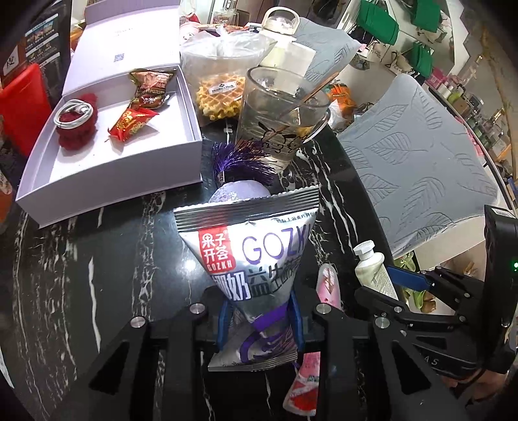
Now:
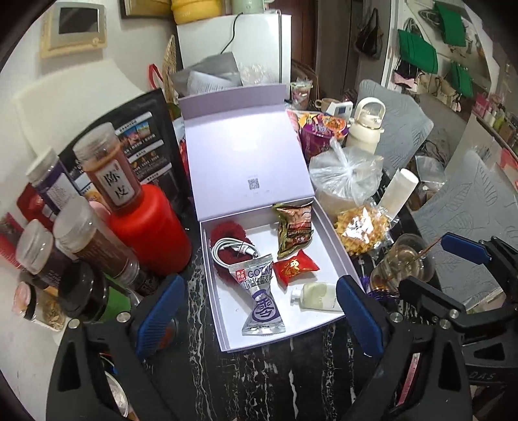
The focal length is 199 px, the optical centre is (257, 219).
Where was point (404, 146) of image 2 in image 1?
[324, 63]
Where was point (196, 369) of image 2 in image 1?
[16, 254]
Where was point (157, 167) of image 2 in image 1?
[47, 56]
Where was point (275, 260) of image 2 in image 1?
hidden
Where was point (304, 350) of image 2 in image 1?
[116, 230]
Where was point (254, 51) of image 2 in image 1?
out of view
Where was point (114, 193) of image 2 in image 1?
out of view
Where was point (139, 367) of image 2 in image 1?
on the gripper
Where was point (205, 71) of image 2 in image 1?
out of view
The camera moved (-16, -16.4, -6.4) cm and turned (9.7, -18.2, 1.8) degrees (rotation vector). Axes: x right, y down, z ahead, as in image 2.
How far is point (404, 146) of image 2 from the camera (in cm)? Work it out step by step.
Same point in image 1: (324, 63)
Lens distortion: too large to triangulate
Estimated depth ≈ 49.9 cm
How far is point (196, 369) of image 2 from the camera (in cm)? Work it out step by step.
Same point in image 1: (16, 254)
Lens distortion: too large to triangulate
Estimated depth ≈ 23.9 cm
